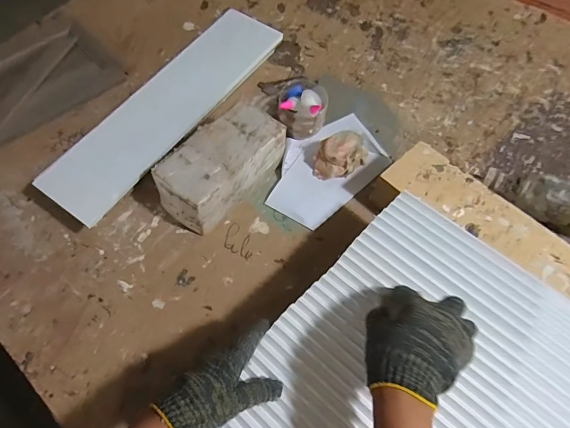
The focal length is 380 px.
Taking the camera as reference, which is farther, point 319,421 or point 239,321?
point 239,321

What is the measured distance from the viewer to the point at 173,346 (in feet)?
1.803

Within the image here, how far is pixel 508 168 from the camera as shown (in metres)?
0.769

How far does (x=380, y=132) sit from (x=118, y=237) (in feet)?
1.772

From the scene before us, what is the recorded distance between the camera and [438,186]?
2.159ft

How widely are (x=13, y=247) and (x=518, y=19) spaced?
1.106 metres

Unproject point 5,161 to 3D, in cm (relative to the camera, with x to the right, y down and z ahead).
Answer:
(-53.9, -10.0, 68.5)

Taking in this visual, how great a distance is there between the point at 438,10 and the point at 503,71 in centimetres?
20.4

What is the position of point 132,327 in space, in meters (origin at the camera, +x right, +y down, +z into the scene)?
(-0.241, 0.180, 0.557)

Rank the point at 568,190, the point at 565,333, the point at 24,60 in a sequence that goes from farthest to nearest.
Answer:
1. the point at 24,60
2. the point at 568,190
3. the point at 565,333

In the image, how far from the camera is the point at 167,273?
612 mm

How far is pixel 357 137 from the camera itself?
716 mm

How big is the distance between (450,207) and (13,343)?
0.716 metres

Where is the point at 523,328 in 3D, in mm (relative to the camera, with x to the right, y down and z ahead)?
(301, 151, 516)

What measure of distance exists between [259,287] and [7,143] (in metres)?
0.572

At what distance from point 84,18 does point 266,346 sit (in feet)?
2.854

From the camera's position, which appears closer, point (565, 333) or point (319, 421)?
point (319, 421)

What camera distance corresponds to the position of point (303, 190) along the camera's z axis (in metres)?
0.720

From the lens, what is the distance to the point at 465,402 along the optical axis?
0.466 meters

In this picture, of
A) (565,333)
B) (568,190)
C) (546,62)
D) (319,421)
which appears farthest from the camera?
(546,62)

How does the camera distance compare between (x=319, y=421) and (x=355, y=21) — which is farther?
(x=355, y=21)

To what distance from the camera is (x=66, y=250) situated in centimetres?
61.4

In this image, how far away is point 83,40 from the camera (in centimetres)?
83.5
